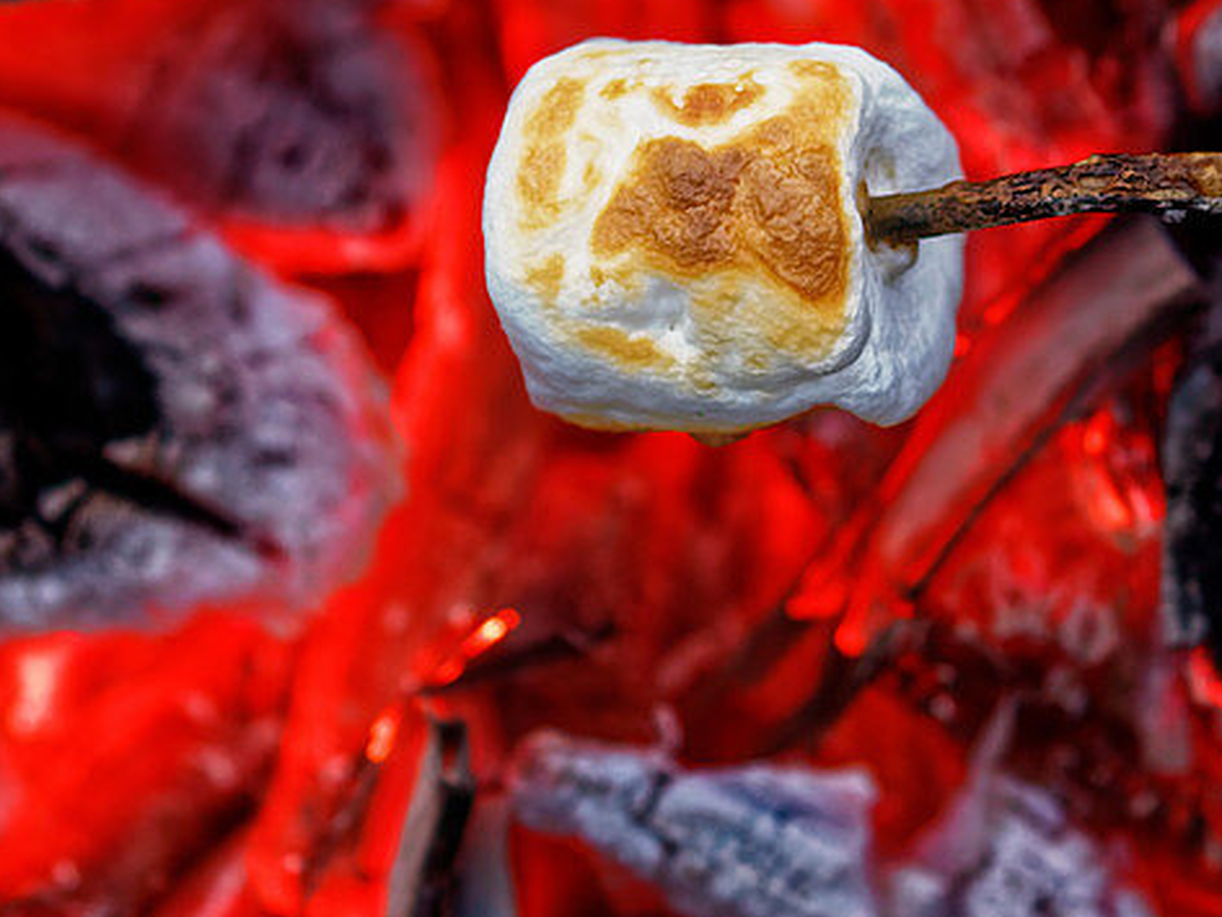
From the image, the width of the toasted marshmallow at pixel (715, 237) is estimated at 2.7 centimeters.
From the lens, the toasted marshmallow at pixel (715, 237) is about 12.5 centimeters away.
